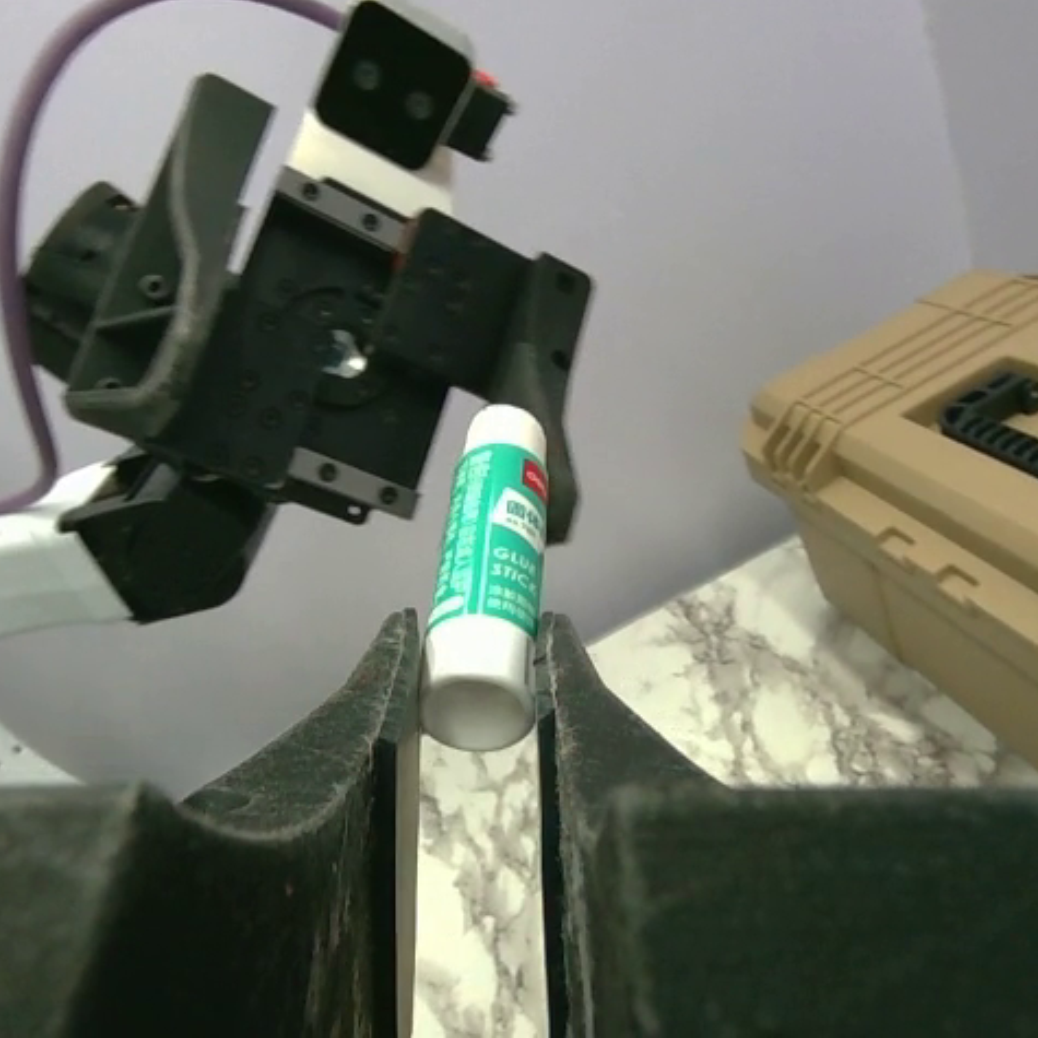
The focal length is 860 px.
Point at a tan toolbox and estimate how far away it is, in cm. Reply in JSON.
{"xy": [1012, 536], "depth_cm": 41.3}
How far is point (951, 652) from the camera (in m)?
0.547
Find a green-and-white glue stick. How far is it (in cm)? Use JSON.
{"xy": [490, 564], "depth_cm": 14.5}
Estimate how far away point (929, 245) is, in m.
0.784
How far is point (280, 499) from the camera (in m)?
0.259
